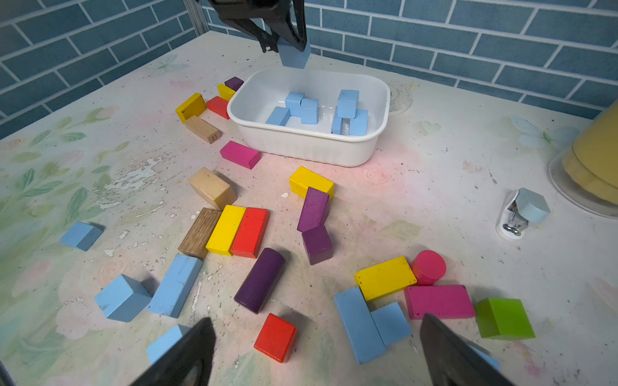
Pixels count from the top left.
(1) Should the arm shift up or down, in the image from its camera, to be aimed at the white tub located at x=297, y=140?
Solution: up
(2) Is the blue block located at x=166, y=304 leftward or rightward of the gripper?
Solution: left
(3) Please say whether the white tub lies to the right of the robot's hand. Write 1 for yes and 0 for no.
Solution: 0
(4) Please estimate how far the yellow block located at x=389, y=276 lies ahead of the gripper tips along its pointing axis. [m] Leave out the unit.
Solution: 0.115
(5) What's the left-right separation from the fingertips to the yellow block located at x=389, y=276 in m? Leave out the unit. Count right as positive.
Solution: 0.082
